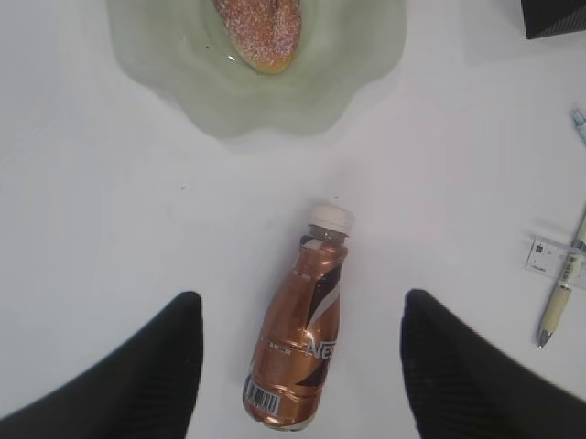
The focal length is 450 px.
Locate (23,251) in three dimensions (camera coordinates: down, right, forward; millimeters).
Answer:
(37, -215, 362)

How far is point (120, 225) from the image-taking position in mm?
365

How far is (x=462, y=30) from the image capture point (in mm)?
371

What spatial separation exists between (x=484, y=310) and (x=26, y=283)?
0.376 m

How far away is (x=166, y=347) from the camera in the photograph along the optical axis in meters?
0.090

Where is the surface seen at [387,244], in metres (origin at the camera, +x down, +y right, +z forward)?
(0.033, 0.079, 0.376)

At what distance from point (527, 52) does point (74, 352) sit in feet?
1.456

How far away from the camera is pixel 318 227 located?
33.4 centimetres

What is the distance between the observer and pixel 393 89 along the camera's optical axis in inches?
14.61

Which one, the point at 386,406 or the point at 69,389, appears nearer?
the point at 69,389

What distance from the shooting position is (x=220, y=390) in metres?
0.375

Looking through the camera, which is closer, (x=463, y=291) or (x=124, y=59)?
(x=124, y=59)

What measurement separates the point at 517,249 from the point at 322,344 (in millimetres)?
188

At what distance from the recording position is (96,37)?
358mm

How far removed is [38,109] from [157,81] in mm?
114

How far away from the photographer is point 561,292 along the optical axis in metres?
0.376

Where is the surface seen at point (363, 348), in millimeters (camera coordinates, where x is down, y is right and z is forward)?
(121, 58, 379)

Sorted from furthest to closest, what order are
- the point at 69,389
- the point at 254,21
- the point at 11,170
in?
the point at 11,170 → the point at 254,21 → the point at 69,389

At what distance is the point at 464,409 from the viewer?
8.2cm

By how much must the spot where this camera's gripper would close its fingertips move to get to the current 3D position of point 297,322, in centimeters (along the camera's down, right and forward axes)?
(5.2, 0.0, 20.1)

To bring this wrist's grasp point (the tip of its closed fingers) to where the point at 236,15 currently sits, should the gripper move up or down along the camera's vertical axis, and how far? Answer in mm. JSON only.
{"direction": "up", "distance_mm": 160}

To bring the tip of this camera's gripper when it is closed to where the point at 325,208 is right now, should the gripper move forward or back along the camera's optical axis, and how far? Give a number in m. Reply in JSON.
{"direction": "forward", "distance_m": 0.214}

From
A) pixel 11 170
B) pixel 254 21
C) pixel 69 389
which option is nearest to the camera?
pixel 69 389

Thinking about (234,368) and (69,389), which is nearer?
(69,389)

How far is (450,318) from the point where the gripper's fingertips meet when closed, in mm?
39

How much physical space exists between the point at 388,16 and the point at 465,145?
4.91 inches

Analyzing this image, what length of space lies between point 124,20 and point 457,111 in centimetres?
26.3
